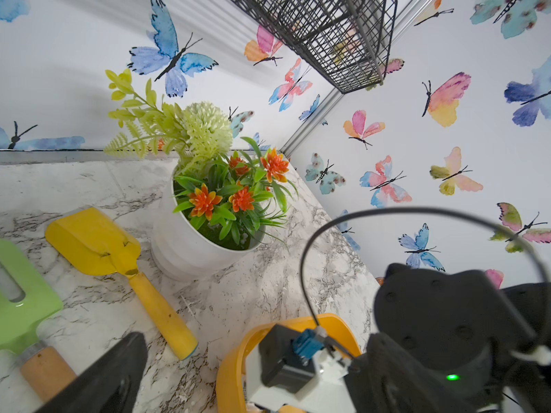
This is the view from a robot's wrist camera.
How far must I push the gripper forward so the fingertips line up with the yellow shovel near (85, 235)? 5.9 inches
Is the yellow shovel located at the right of the gripper, in this picture? no
